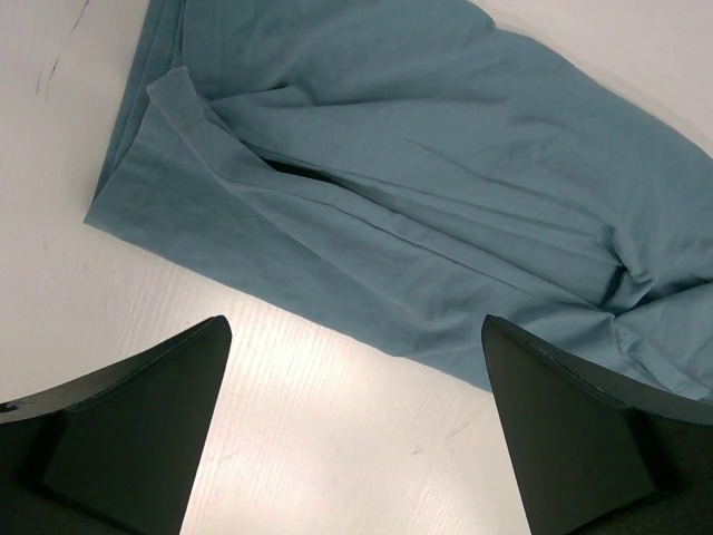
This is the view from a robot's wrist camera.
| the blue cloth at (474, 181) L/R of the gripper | Right. |
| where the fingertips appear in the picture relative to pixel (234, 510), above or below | Above. |
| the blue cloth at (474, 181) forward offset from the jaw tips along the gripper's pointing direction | 16.4 centimetres. |
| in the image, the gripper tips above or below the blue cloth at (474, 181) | Below. |
